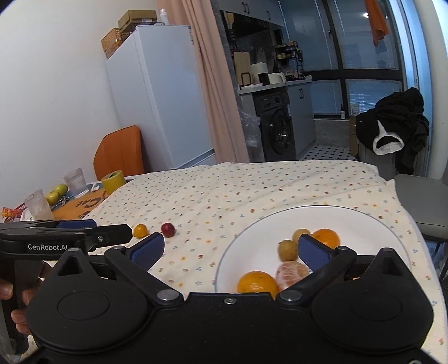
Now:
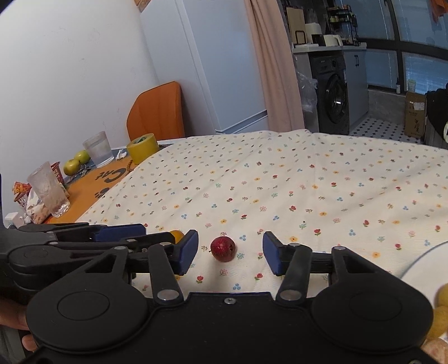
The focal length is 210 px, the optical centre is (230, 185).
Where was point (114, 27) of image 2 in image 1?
[84, 71]
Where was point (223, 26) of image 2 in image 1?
[176, 76]
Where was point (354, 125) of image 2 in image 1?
[302, 153]
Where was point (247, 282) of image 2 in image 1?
[180, 245]
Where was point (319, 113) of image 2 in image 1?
[264, 146]
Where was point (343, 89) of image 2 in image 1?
[287, 122]
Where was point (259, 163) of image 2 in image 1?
[193, 186]
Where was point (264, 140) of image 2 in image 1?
[199, 171]
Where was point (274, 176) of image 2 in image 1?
[202, 193]
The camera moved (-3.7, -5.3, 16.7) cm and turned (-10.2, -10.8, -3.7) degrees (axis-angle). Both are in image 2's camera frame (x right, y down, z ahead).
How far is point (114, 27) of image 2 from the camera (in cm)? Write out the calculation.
In image 1: (84, 71)
Lens distortion: too large to triangulate
Depth ~ 87.7 cm
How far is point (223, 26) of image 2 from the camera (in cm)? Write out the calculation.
In image 1: (176, 76)
Lens distortion: too large to triangulate
Depth ~ 78.4 cm
